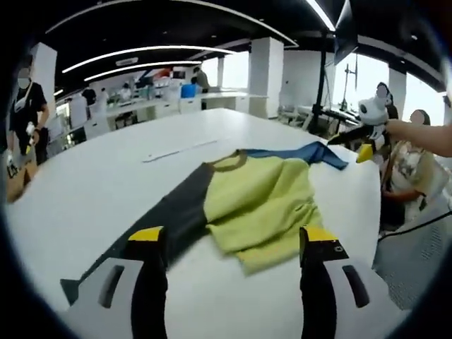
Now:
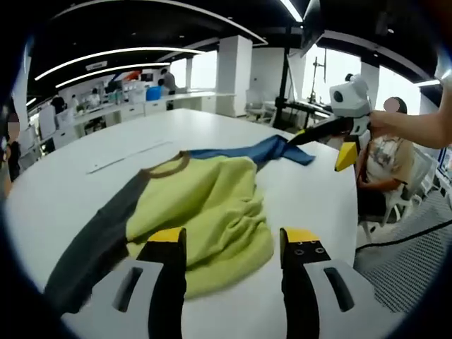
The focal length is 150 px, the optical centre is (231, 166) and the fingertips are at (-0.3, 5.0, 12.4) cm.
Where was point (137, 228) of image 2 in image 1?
[215, 211]
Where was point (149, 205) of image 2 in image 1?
[221, 193]
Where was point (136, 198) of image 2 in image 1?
[204, 187]
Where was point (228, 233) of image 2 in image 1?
[294, 215]
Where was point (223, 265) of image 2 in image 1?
[289, 240]
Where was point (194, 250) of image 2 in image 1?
[270, 228]
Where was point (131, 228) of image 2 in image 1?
[209, 211]
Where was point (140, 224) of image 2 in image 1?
[217, 208]
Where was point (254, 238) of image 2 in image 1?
[311, 220]
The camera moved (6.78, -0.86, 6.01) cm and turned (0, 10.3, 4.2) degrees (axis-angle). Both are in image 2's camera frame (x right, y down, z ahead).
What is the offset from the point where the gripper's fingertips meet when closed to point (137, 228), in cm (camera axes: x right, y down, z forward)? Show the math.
In image 1: (215, 211)
Lens distortion: too large to triangulate
Depth by eye ≈ 16.1 cm
Right of the camera ≈ -12.8 cm
Down from the camera ≈ 8.4 cm
From the fingertips = (right, down, depth) − fingertips = (-12.8, 8.4, 16.1) − (-0.3, 5.0, 12.4) = (-12.5, 3.4, 3.7) cm
Is that point where the fingertips would close? no
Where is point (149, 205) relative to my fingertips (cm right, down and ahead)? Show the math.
In image 1: (221, 193)
Lens distortion: too large to triangulate
Depth by eye ≈ 21.1 cm
Right of the camera ≈ -13.4 cm
Down from the camera ≈ 6.3 cm
From the fingertips = (right, down, depth) − fingertips = (-13.4, 6.3, 21.1) − (-0.3, 5.0, 12.4) = (-13.1, 1.3, 8.7) cm
Is that point where the fingertips would close? no
